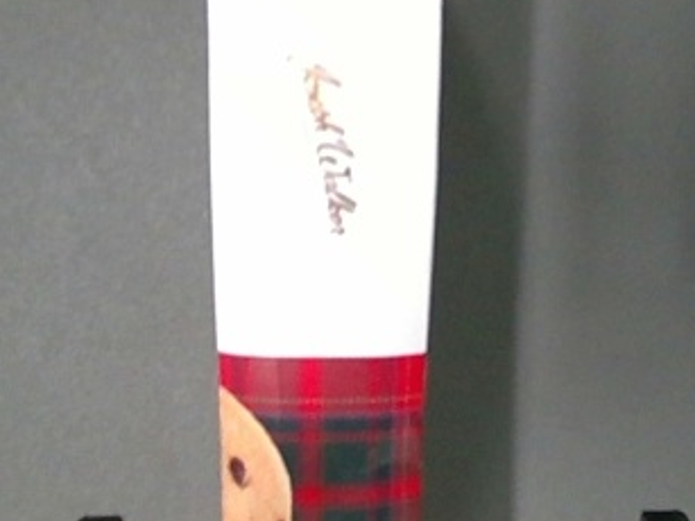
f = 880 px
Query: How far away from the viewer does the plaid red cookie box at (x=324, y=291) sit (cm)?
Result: Roughly 14.9 cm from the viewpoint.
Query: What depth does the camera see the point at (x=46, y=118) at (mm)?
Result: I'd estimate 236 mm.
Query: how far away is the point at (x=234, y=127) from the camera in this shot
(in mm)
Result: 148 mm.
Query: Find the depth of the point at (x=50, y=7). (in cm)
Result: 23.1 cm.
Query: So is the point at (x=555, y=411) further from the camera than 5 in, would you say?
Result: yes
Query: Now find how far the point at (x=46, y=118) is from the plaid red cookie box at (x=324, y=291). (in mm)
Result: About 122 mm, straight-line.
